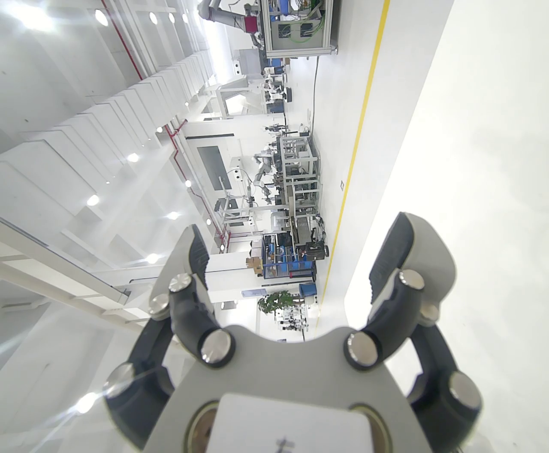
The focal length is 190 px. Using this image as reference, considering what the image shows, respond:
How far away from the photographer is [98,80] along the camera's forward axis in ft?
9.998

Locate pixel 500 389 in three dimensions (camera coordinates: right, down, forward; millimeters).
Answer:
(232, 197, 209)

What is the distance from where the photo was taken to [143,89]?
3.393 m

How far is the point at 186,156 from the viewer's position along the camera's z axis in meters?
5.712

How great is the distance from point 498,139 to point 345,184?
2.652m

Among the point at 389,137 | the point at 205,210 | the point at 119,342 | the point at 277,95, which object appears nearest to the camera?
the point at 389,137

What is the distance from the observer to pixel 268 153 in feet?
13.892

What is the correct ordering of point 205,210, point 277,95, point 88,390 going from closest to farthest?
point 88,390 < point 277,95 < point 205,210

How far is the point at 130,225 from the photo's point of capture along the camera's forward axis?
169.94 inches

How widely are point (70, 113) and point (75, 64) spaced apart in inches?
27.13

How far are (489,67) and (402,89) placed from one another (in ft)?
5.050

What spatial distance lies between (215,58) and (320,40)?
473.2cm

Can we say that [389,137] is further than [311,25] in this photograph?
No

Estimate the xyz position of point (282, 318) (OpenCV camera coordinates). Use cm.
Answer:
(-31.4, 373.0, 662.2)

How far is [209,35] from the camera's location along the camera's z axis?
17.435 feet

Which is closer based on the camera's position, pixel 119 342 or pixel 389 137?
pixel 389 137

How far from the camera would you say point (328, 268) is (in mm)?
4238

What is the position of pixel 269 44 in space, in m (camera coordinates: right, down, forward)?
(-0.266, -2.121, 2.419)

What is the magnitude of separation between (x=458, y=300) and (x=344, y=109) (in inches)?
106.95

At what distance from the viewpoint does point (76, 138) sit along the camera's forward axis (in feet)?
8.097

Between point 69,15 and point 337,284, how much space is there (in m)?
5.731

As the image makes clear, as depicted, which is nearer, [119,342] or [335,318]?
[335,318]

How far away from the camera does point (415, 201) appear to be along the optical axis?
321 millimetres
